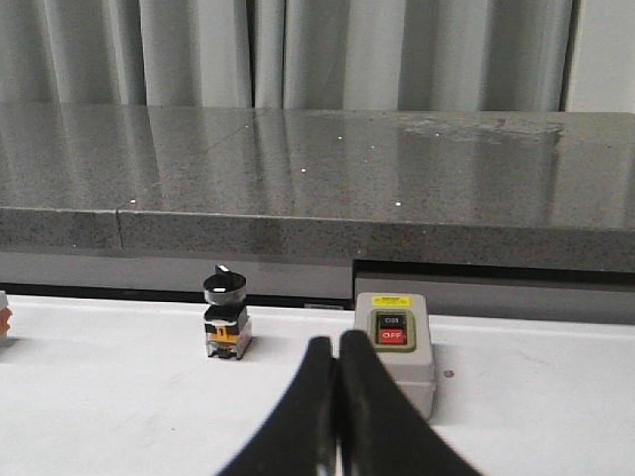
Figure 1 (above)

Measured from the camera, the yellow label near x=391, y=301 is 457mm away.
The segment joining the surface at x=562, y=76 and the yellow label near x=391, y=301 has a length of 774mm.
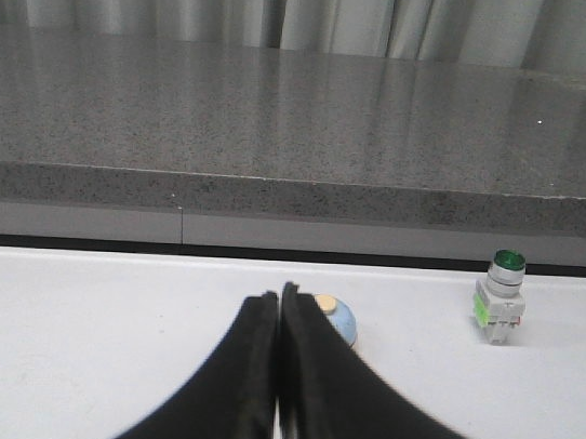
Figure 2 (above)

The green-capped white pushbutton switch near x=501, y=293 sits 456mm from the camera.
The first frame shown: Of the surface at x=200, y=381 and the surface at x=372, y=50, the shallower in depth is the surface at x=200, y=381.
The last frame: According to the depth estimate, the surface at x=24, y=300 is 475mm from the camera.
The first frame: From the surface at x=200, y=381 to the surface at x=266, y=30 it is 766mm.
